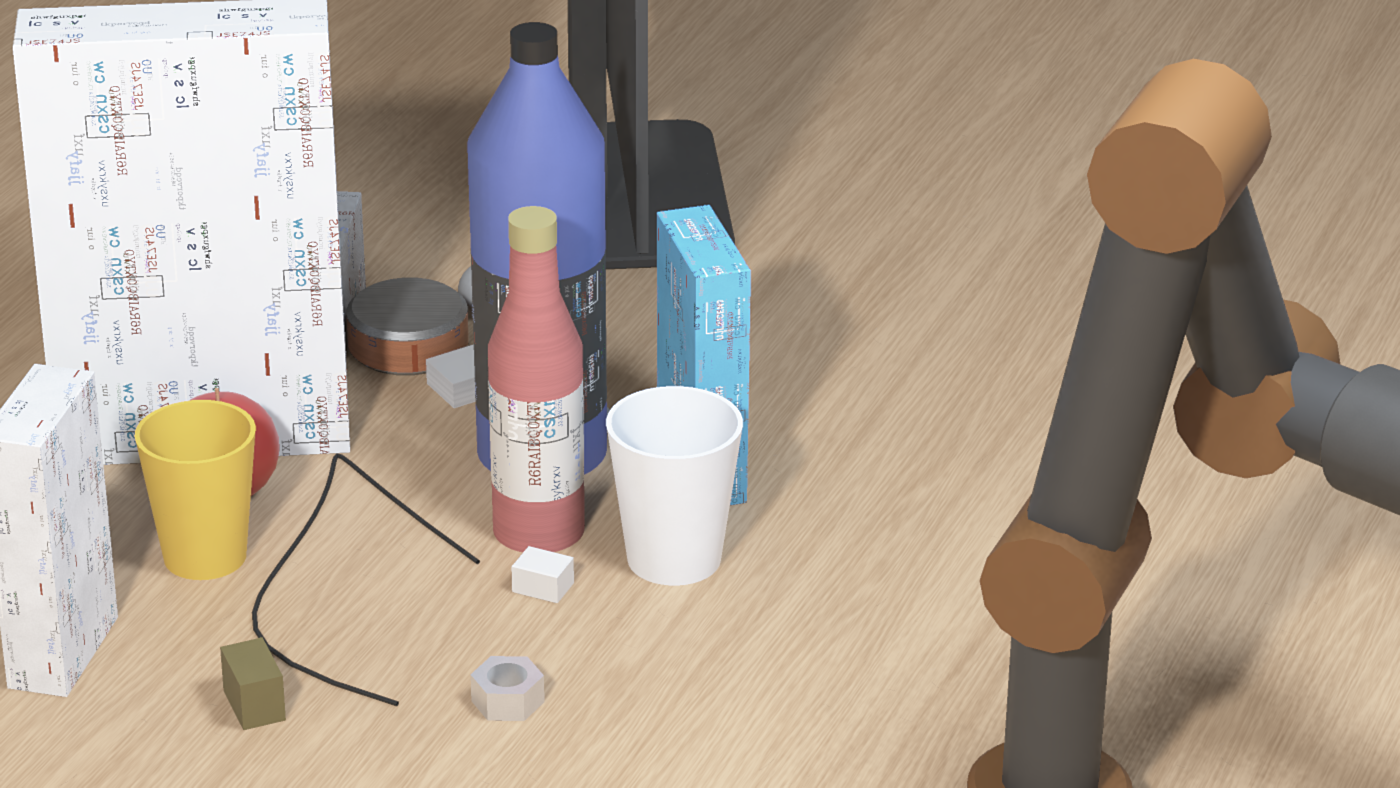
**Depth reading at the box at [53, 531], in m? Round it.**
2.1m

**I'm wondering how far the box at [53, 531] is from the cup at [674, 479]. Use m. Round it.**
0.4m

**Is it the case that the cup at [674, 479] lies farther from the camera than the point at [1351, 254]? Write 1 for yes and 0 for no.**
0

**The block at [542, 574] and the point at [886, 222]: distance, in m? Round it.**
0.6m

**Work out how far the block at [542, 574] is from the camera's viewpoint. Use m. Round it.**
2.3m

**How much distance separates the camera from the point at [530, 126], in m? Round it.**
2.3m

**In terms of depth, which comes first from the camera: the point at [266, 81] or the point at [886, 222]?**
The point at [266, 81]

